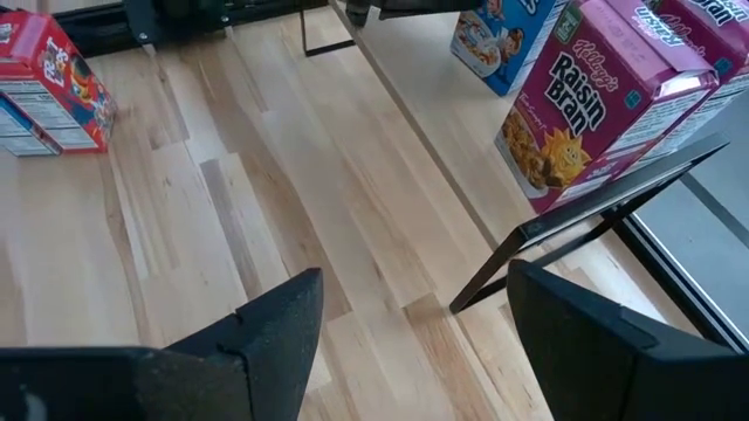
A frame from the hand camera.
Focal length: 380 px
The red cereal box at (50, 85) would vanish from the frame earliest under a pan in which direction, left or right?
right
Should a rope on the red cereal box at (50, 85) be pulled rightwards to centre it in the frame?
yes
